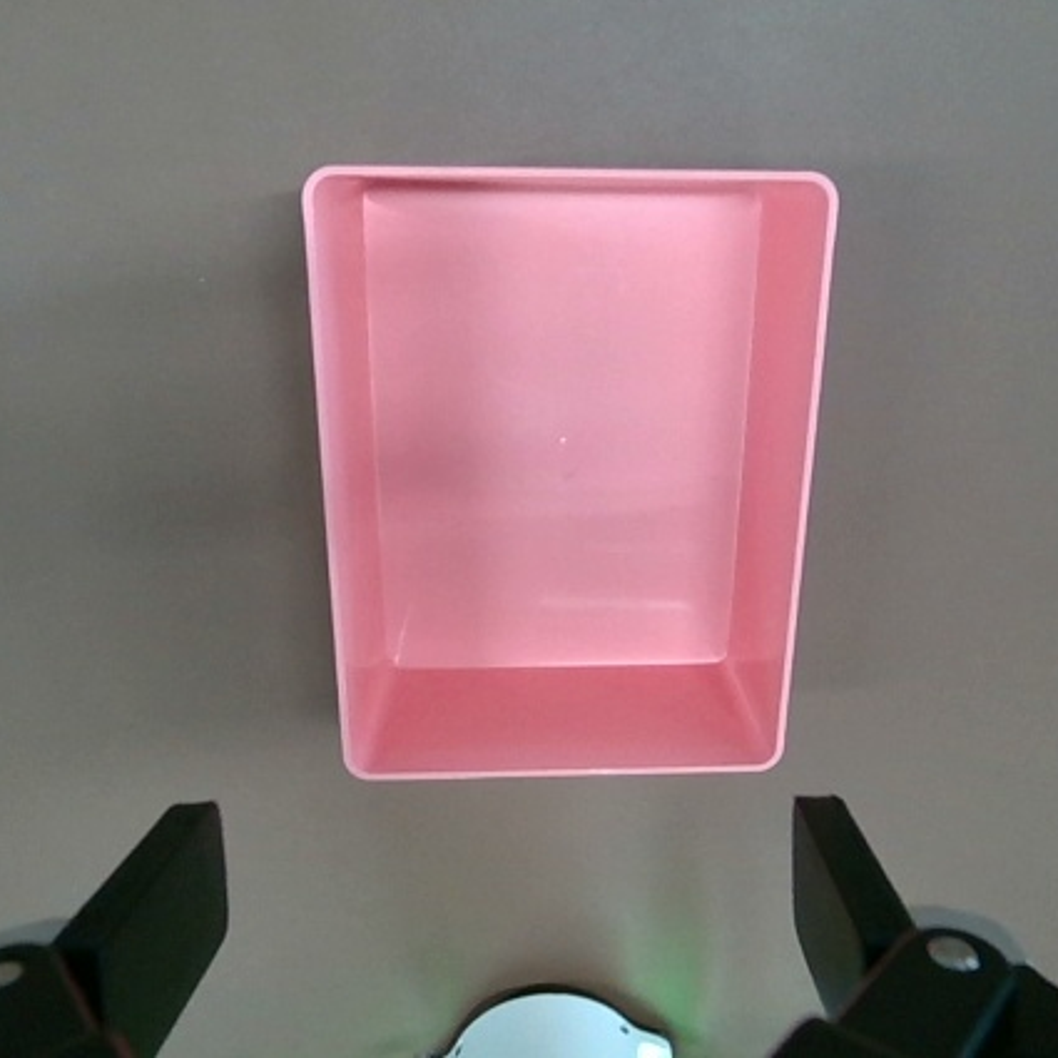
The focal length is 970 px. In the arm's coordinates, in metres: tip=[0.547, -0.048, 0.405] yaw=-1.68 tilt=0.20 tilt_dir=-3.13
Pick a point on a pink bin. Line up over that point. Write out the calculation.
Pink bin: at (571, 359)
Spot straight below the gripper: (527, 345)
Error right in the picture ~ 0.025 m
Error up in the picture ~ -0.009 m
Picture right, in the arm's axes = (cos(yaw), sin(yaw)) = (cos(-1.68), sin(-1.68)) = (-0.109, -0.994)
Picture up, in the arm's axes = (-sin(yaw), cos(yaw)) = (0.994, -0.109)
Move = error right * picture right + error up * picture up = 0.025 * (-0.109, -0.994) + (-0.009) * (0.994, -0.109) = (-0.012, -0.024) m
New position = tip + move = (0.547, -0.048) + (-0.012, -0.024) = (0.535, -0.072) m
Distance to move = sqrt((-0.012)**2 + (-0.024)**2) = 0.027 m
Lined up before the move (within 0.02 m)? 0.027 >= 0.02, so no
